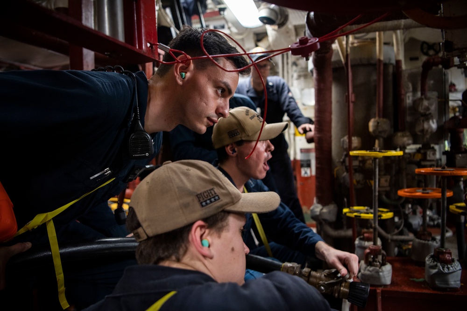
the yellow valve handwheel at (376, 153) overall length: 0.23 m
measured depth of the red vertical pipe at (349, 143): 2.51 m
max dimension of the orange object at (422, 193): 0.26 m
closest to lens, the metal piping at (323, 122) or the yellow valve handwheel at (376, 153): The yellow valve handwheel
